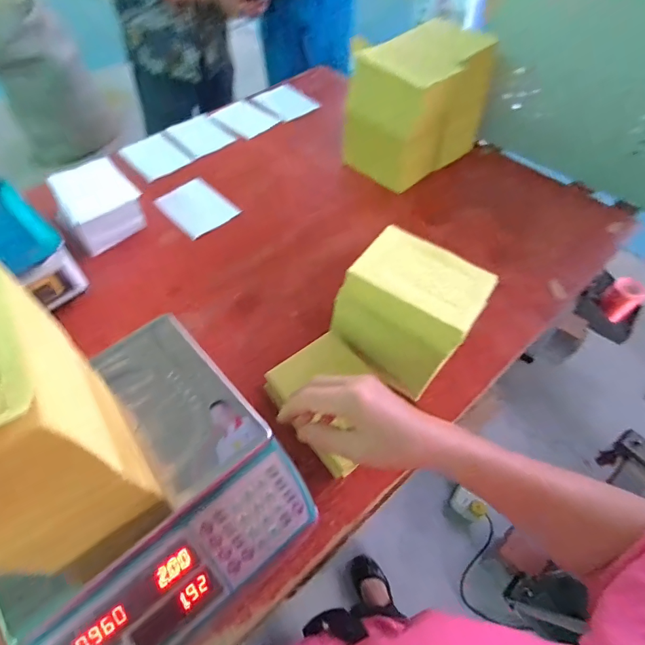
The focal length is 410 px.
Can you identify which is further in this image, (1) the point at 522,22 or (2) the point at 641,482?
(2) the point at 641,482

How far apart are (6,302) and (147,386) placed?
20.4 cm

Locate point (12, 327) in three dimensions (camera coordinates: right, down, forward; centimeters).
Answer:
(-22.0, 0.4, 27.2)

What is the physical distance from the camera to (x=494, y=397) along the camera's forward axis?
1.574 m

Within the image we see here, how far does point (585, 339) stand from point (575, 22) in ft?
3.284

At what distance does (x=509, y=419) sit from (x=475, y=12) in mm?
2181

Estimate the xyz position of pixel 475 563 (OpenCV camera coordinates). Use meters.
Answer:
(0.454, 0.733, 1.244)

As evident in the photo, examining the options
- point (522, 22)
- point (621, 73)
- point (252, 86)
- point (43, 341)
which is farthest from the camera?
point (252, 86)

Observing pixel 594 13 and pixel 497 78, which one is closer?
pixel 594 13

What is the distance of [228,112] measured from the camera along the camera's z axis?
39.51 inches

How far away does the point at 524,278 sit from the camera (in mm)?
754

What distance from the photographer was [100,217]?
2.233ft

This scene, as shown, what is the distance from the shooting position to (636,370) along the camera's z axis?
145.4 centimetres

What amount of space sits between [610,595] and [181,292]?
25.24 inches

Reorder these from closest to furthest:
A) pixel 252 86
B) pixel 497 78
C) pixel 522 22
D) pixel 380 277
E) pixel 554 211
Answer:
1. pixel 380 277
2. pixel 554 211
3. pixel 522 22
4. pixel 497 78
5. pixel 252 86

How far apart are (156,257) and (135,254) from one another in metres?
0.041

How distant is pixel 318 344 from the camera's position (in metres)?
0.549

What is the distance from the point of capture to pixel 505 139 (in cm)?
138.4

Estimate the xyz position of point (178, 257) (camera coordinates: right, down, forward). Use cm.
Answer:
(-26.6, -11.6, 73.0)

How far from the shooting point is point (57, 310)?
1.990ft

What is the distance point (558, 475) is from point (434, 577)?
3.665 ft

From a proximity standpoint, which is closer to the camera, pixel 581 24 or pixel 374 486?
pixel 374 486

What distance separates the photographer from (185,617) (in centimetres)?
39.3
